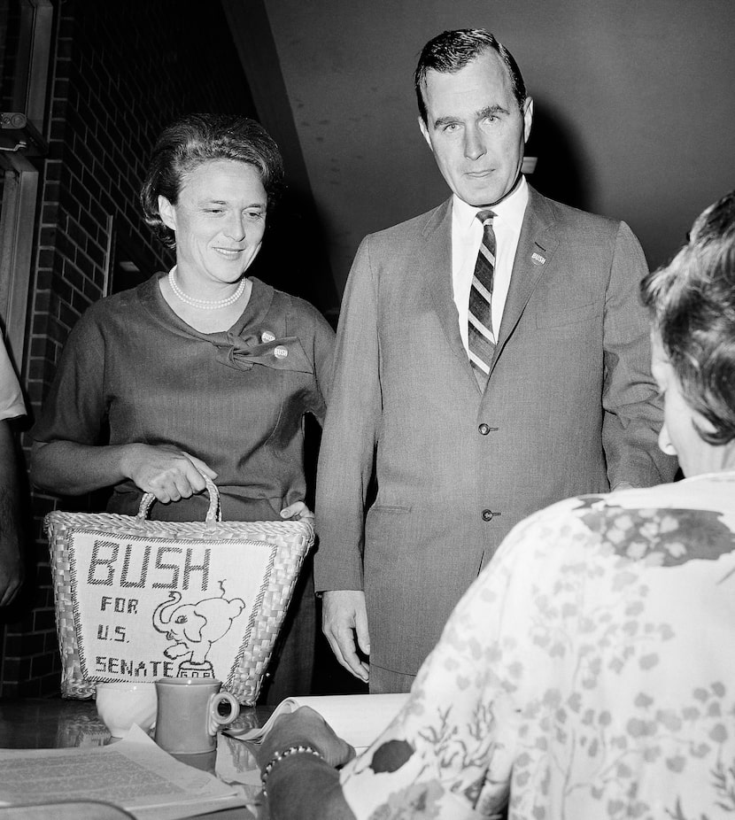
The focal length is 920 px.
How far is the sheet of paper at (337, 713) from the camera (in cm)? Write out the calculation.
Edges: (224, 731), (388, 725)
Actual span ~ 19.5 cm
Apparent span = sqrt((388 - 224)**2 + (731 - 725)**2) = 164 px
Depth = focal length * actual span / apparent span = 920 * 19.5 / 164 = 109.4 cm
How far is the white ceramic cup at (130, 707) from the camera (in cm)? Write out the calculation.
Edges: (95, 704), (157, 704)
Actual span ~ 8.3 cm
Apparent span = 157 - 95 = 62 px
Depth = focal length * actual span / apparent span = 920 * 8.3 / 62 = 123.2 cm
